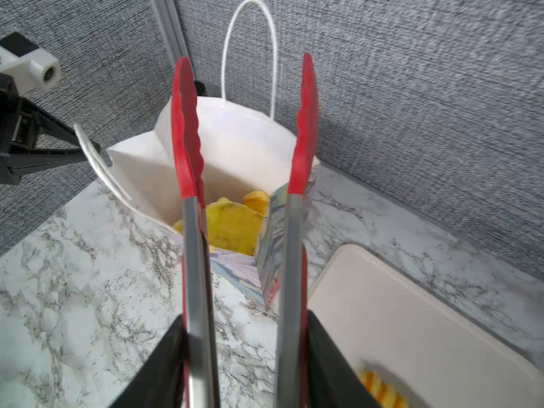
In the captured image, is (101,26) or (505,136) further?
(101,26)

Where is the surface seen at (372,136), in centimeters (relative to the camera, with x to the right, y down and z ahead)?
(19.1, -12.3, 47.1)

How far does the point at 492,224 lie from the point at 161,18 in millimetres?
827

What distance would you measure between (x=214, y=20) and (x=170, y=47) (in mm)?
174

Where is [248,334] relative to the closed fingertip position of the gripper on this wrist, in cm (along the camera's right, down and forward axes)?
(-3.2, 15.7, 29.4)

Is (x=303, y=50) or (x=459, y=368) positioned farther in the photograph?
(x=303, y=50)

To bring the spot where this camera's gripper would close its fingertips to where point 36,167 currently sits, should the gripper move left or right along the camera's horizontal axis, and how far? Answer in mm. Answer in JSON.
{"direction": "left", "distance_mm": 233}

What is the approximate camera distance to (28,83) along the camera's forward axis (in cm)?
21.7

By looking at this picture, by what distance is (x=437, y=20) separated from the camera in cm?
30.7

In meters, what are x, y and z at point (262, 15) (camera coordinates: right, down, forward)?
(-0.021, -0.350, 0.447)

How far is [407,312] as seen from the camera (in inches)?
16.18

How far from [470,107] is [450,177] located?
0.122m

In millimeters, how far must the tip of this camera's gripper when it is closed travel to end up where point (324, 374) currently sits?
36

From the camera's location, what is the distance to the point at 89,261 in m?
0.442

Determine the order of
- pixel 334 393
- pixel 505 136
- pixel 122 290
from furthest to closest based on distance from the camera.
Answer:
pixel 122 290 > pixel 505 136 > pixel 334 393

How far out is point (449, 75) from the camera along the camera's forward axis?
1.104 feet

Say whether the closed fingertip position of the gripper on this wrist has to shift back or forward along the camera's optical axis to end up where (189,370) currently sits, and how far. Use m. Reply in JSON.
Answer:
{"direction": "back", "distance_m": 0.022}

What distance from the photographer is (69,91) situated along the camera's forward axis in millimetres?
448

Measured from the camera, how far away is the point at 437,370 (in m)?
0.374

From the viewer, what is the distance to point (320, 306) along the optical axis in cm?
41.2

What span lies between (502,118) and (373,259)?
10.06 inches

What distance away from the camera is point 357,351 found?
0.382 meters

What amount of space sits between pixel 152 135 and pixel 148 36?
1.601ft

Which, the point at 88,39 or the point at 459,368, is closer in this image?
the point at 459,368

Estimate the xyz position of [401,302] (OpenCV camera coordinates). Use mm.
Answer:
(211, 152, 418)

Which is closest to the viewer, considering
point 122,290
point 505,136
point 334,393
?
point 334,393

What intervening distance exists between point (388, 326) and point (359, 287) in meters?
0.064
